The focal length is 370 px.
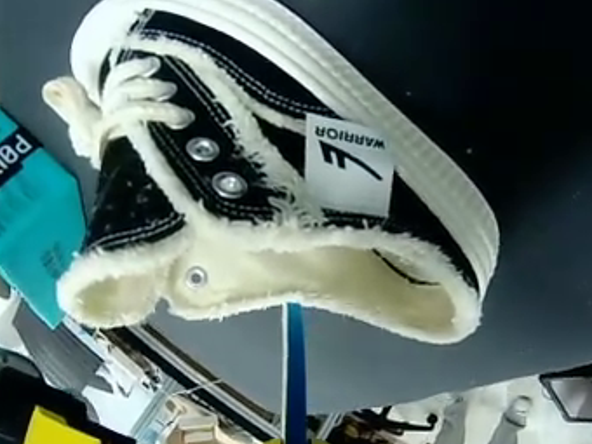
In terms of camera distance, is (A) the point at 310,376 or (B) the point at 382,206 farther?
(A) the point at 310,376

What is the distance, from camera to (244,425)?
1.217m

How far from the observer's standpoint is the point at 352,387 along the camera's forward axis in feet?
1.213

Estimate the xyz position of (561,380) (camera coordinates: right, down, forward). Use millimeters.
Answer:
(697, 366, 698)

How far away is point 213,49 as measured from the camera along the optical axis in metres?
0.136

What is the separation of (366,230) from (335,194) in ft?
0.053

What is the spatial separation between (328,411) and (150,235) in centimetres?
47.0

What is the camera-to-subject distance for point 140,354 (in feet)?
4.048

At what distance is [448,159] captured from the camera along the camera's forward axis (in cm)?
15.7

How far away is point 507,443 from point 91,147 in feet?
6.107

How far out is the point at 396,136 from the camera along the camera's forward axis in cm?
14.5

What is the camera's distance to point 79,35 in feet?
0.508

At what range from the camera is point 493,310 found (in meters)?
0.195

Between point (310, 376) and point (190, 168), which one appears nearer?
point (190, 168)

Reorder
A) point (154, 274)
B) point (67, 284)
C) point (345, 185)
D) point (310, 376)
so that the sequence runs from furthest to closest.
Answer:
point (310, 376)
point (154, 274)
point (345, 185)
point (67, 284)

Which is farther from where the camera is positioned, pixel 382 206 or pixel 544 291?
pixel 544 291

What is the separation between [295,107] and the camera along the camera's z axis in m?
0.136

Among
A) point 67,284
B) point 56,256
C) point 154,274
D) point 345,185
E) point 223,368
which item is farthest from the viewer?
point 223,368

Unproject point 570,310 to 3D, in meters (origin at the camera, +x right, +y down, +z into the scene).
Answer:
(0.155, 0.041, 0.159)

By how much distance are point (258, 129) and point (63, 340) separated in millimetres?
3176

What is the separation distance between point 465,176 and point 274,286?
0.349 feet

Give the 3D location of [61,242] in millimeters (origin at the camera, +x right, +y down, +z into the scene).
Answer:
(-331, 14, 445)

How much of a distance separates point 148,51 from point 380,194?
0.367ft
